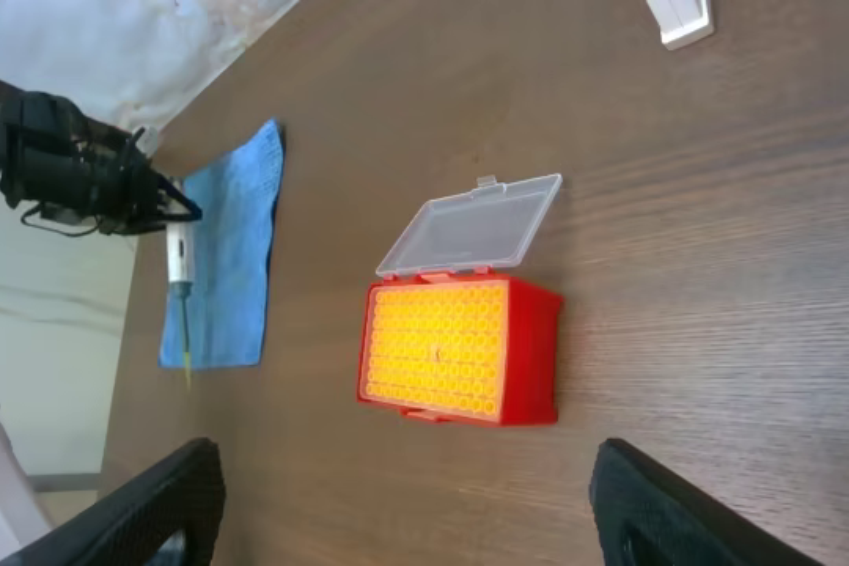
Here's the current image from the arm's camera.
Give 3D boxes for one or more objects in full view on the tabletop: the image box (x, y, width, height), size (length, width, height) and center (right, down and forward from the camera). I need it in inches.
- red pipette tip box: [357, 175, 206, 251]; [6.4, 4.8, 2.3]; [1.0, 0.2, 13.7] in

